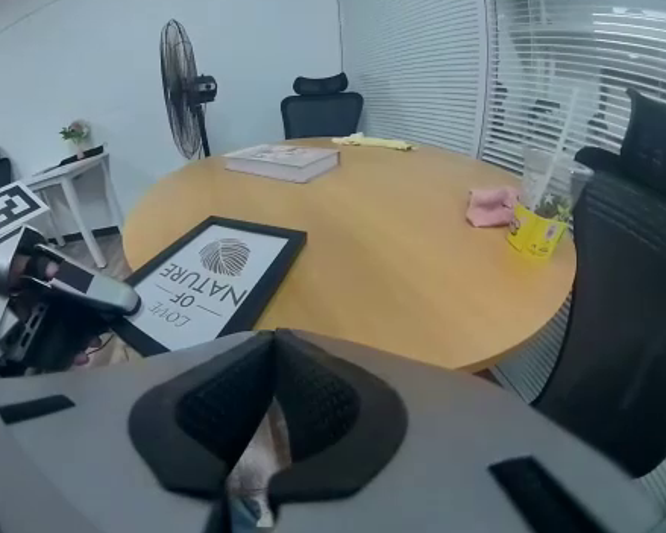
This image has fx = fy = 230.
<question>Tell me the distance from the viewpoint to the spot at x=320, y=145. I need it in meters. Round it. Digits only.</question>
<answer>0.77</answer>
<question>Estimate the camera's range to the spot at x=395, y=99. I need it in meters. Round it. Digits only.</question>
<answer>0.97</answer>
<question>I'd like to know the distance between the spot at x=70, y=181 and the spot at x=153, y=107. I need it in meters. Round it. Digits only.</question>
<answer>0.81</answer>
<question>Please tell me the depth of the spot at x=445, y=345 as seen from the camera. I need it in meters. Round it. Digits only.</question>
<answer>0.19</answer>
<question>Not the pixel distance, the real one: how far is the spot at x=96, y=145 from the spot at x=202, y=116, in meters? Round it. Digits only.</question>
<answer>1.09</answer>
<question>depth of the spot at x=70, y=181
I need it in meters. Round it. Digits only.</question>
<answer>0.76</answer>
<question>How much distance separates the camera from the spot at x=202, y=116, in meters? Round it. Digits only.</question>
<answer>0.96</answer>
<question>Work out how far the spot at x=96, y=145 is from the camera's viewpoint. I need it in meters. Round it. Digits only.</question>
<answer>1.00</answer>
